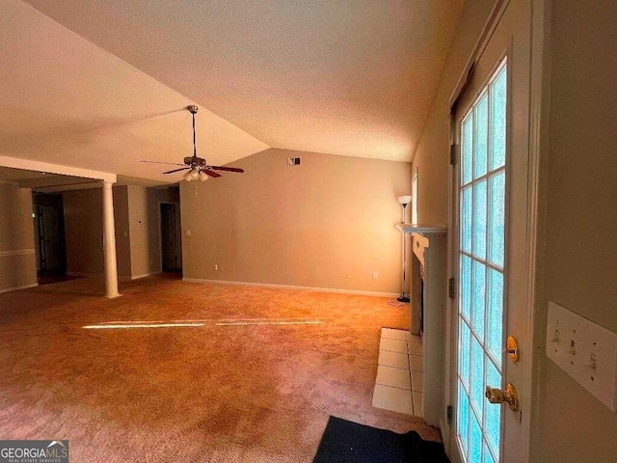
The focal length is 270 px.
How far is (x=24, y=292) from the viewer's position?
215 inches

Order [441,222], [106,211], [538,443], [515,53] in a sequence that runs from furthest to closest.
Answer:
[106,211] > [441,222] > [515,53] > [538,443]

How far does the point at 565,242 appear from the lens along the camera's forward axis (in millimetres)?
540

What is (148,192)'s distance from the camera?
7312mm

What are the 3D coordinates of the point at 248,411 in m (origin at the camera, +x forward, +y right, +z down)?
(2.05, -0.45, 1.34)

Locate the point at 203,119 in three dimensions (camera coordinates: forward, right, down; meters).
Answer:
(3.69, -1.41, -1.51)

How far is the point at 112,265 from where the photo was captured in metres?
5.11

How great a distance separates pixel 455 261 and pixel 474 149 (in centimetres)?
61

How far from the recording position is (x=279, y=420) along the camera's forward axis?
196cm

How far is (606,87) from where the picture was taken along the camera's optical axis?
43cm

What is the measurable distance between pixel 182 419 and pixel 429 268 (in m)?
2.03

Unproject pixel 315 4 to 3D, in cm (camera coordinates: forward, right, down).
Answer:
(142, 4, -117)

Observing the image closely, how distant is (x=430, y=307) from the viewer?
1.84 meters

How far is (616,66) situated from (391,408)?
7.69 feet

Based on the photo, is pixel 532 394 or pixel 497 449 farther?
pixel 497 449

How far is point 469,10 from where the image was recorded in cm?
121

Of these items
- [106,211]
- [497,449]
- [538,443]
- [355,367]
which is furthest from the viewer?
[106,211]

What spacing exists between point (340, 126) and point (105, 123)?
288 centimetres

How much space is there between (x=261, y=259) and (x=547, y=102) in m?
5.64

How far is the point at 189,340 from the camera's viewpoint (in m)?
3.28

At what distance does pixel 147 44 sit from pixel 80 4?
0.43 m

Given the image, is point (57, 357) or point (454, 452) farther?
point (57, 357)

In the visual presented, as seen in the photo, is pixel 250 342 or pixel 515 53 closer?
pixel 515 53
